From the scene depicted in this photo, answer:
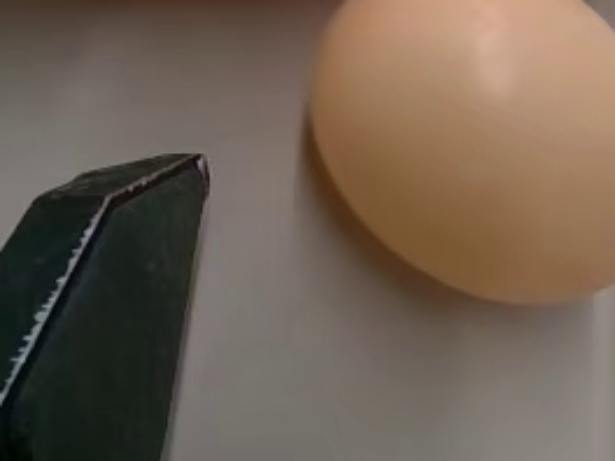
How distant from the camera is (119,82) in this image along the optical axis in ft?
0.387

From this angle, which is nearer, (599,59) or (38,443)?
(38,443)

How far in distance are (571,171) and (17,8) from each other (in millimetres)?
71

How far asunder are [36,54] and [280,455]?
56 millimetres

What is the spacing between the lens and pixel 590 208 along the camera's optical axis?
104 millimetres

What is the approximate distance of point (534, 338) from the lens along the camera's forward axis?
0.126 meters

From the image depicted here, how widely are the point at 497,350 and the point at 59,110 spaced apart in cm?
6.4

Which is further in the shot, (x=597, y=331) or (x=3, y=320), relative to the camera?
(x=597, y=331)

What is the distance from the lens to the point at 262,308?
0.113 meters

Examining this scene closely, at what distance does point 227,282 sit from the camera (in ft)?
0.371

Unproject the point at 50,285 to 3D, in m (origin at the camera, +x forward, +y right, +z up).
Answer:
(0.069, -0.018, -0.004)

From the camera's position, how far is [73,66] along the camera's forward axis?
0.117 metres

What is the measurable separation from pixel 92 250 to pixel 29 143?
4.5 centimetres

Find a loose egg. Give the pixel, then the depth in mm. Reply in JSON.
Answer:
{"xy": [492, 124], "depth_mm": 102}

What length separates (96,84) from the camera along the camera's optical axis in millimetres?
117

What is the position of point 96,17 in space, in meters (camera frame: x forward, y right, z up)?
(0.120, -0.027, 0.027)

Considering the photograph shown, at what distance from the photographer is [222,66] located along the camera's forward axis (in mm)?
123
